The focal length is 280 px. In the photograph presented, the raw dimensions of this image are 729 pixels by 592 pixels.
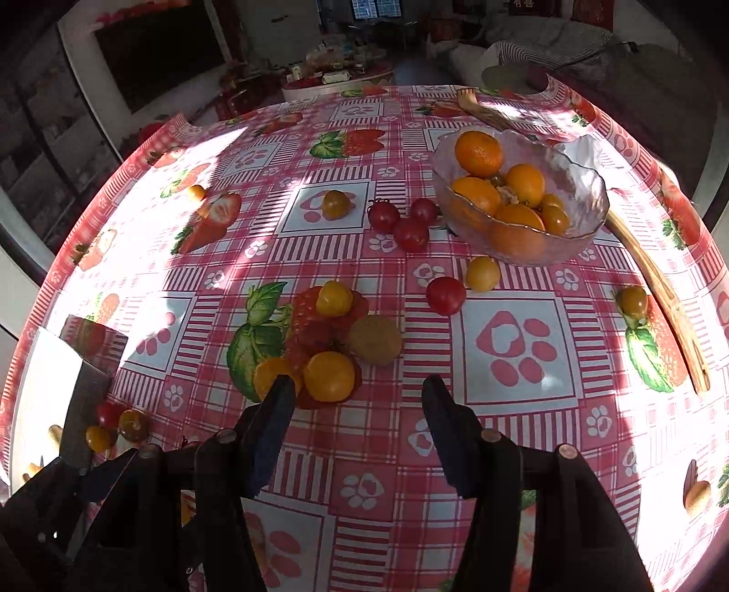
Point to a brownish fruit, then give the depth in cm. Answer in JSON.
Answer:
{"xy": [376, 340], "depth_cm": 13.0}

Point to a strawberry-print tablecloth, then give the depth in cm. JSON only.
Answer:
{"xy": [365, 456], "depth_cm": 11.9}

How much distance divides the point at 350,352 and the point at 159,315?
0.535 ft

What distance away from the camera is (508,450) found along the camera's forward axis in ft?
0.211

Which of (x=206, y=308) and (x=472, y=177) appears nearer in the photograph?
(x=472, y=177)

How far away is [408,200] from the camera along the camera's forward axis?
20.6 cm

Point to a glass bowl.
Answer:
(588,196)

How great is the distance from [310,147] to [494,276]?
0.263 meters

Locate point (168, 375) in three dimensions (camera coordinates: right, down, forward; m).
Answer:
(-0.130, 0.045, 0.158)

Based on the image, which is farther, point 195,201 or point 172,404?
point 195,201

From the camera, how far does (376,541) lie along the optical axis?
0.313ft

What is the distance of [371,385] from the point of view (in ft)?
0.449

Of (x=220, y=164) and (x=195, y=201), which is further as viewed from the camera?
(x=220, y=164)

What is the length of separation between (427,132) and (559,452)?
12.98 inches

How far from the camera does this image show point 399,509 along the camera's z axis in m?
0.103

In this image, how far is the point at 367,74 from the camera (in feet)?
4.032

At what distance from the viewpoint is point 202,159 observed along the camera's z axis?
356mm

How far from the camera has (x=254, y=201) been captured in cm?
24.3

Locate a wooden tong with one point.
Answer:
[661,282]

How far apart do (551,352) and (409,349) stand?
81mm

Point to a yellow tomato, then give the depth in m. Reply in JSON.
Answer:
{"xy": [329, 376], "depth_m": 0.122}

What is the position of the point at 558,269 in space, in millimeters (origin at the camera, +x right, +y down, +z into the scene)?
(136, -28, 152)
